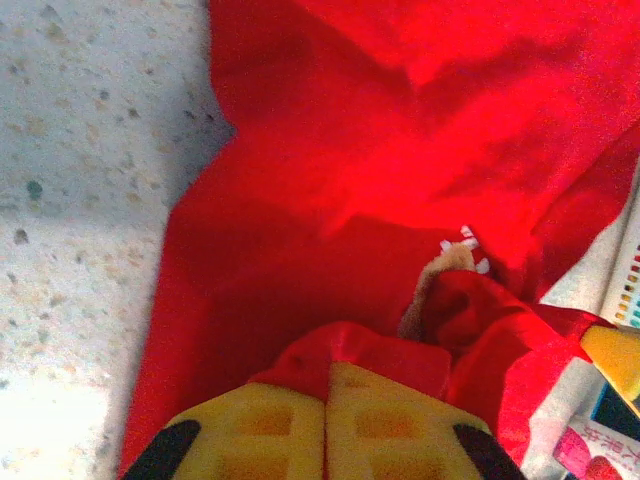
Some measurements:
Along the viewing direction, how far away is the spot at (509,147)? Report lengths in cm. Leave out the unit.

17.1

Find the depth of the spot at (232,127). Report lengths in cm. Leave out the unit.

11.7

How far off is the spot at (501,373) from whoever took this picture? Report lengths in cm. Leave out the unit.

17.6

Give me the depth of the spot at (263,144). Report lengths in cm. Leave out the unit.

11.2

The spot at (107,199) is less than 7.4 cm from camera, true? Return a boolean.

false

